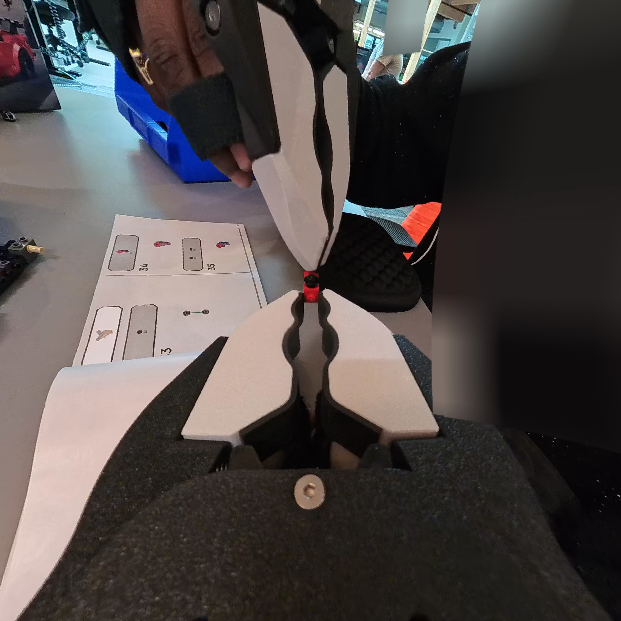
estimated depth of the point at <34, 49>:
0.378 m
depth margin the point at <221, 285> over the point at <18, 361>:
0.081 m
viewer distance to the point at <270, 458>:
0.144 m
